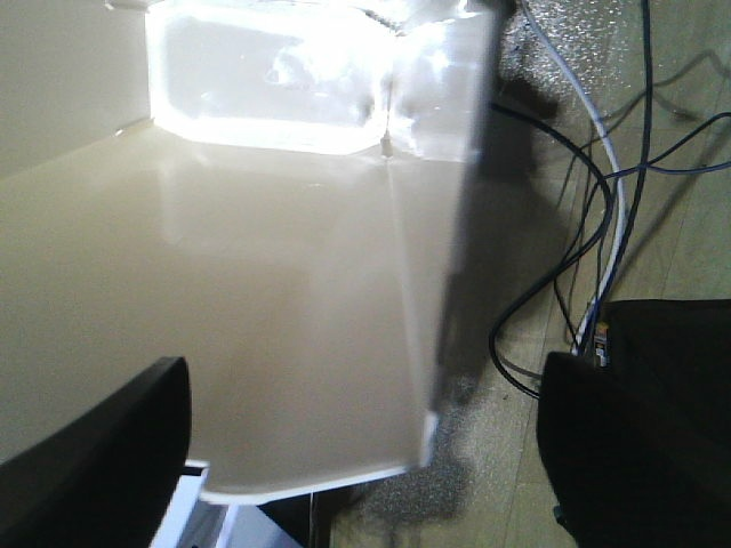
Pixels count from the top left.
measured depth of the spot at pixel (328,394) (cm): 23.4
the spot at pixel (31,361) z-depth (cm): 25.3
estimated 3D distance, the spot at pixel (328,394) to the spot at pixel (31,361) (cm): 13.6
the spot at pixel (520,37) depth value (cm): 57.3
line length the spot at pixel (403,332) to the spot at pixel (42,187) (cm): 29.1
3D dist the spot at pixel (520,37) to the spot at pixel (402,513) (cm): 64.3
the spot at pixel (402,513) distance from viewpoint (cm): 80.8
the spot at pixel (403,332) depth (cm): 25.7
